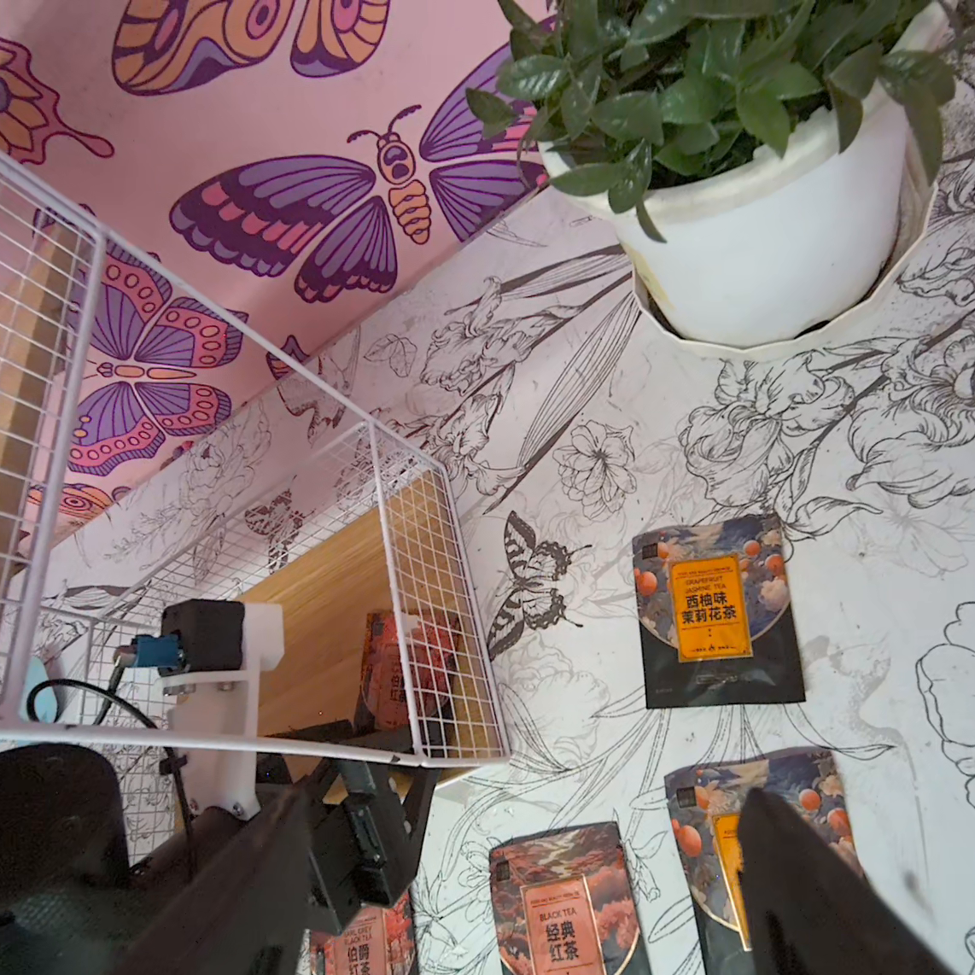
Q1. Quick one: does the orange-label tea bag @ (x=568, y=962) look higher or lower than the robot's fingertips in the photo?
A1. lower

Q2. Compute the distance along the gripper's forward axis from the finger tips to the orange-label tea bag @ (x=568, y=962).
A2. 97 millimetres

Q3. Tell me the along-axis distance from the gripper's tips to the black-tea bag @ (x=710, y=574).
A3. 194 millimetres

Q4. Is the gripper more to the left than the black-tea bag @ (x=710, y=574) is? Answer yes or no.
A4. yes

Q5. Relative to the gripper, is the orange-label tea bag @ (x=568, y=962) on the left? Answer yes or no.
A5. no

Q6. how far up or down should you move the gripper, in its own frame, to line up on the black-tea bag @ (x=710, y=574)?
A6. 79 millimetres down

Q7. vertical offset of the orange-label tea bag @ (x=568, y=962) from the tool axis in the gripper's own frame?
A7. 228 millimetres down

